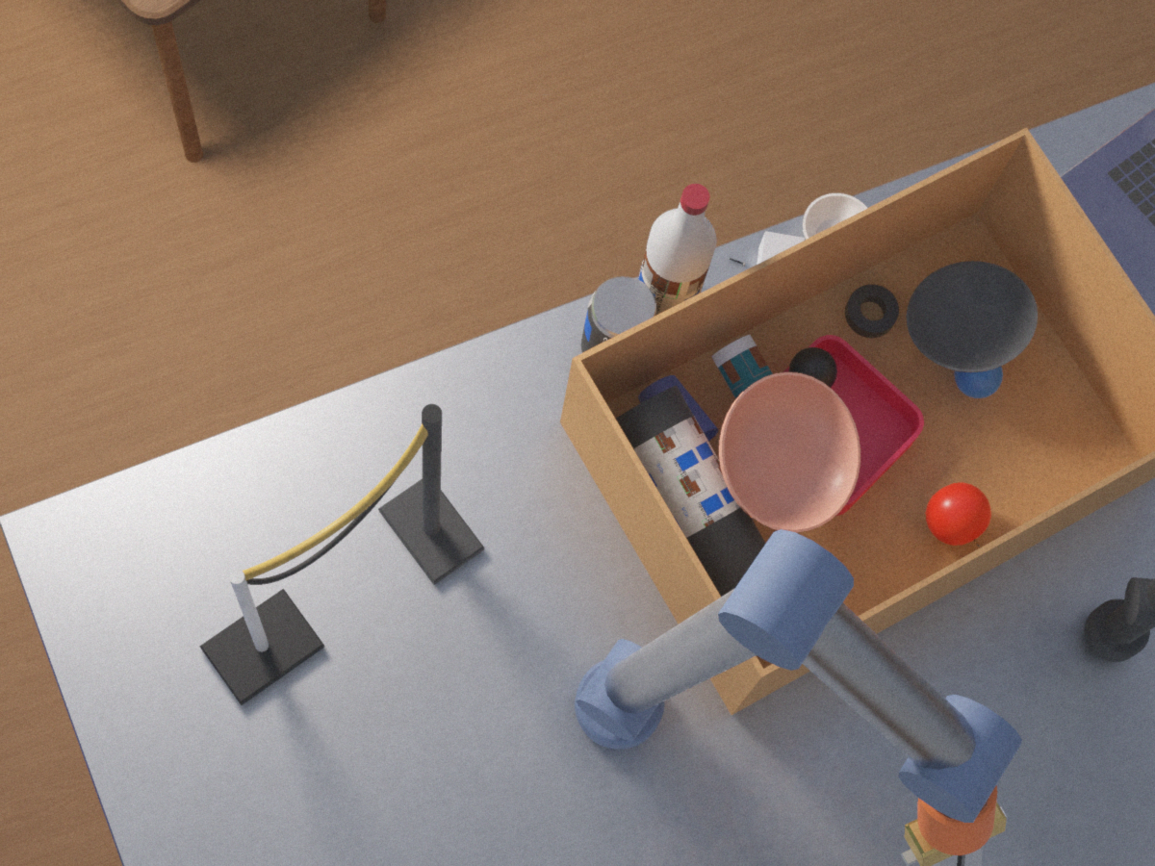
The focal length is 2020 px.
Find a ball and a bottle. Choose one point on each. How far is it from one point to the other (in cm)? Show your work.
Ball: at (815, 365), depth ≈ 235.2 cm
Bottle: at (680, 250), depth ≈ 225.4 cm
Gap across the image ≈ 20.5 cm
Depth gap = 235.2 - 225.4 = 9.8 cm
Straight-line distance = √(gap across the image² + depth gap²) = √(20.5² + 9.8²) = 22.7 cm
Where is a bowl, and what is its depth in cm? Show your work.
Pixel: (789, 452)
Opposite edges: (719, 452), (859, 452)
Span in pixels = 859 - 719 = 140 px
Real span ≈ 16.7 cm
Depth = focal length · real span / span in pixels = 2020 · 16.7 / 140 = 241.0 cm
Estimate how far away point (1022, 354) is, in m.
2.47
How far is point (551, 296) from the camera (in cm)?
315.1
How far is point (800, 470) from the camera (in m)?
2.32
